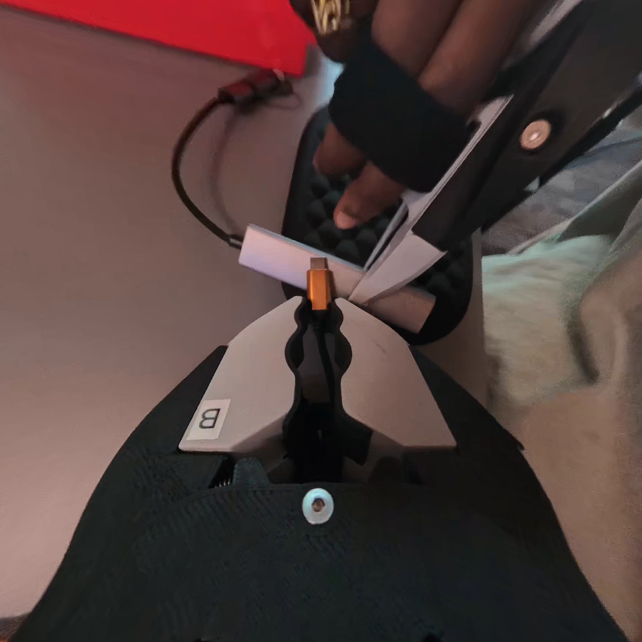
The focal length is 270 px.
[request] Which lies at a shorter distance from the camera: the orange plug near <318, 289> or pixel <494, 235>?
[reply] The orange plug near <318, 289>.
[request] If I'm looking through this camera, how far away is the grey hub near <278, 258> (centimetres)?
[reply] 14.2 cm.
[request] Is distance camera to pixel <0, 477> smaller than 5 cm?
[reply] No.
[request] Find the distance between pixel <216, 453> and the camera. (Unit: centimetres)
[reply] 6.2 cm.
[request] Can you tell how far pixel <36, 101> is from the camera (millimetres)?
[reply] 177 mm.
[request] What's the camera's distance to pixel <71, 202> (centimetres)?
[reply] 16.1 cm.
